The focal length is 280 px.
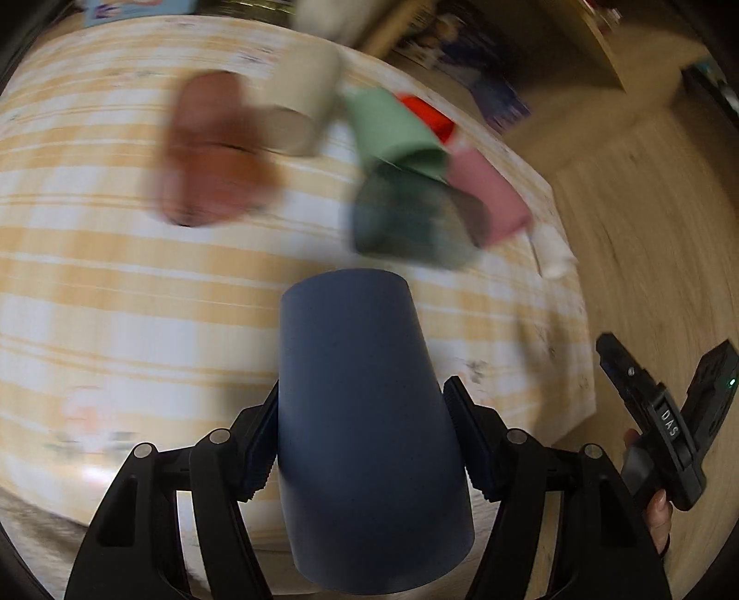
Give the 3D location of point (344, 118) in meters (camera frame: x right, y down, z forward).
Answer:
(-0.024, -0.197, 0.249)

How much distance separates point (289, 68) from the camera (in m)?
0.156

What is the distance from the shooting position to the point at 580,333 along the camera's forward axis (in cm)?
44.0

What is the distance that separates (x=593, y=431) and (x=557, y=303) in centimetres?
30.2

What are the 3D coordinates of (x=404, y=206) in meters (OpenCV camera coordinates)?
(0.022, -0.060, 0.163)

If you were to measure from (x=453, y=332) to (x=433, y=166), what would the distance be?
146 mm

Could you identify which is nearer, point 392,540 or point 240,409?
point 392,540

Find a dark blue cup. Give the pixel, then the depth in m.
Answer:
(365, 429), 0.072 m

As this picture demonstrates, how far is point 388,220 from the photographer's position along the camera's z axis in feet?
0.533

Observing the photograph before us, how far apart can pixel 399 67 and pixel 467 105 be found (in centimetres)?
21.1

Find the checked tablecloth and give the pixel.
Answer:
[116, 300]

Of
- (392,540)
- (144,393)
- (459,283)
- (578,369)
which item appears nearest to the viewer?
(392,540)

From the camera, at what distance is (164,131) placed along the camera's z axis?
149mm

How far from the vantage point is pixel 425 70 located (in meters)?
0.494

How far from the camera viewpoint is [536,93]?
472mm

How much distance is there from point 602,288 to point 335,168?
603 millimetres

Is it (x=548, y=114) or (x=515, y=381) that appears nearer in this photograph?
(x=515, y=381)

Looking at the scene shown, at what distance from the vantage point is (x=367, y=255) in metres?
0.213

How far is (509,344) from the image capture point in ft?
0.938
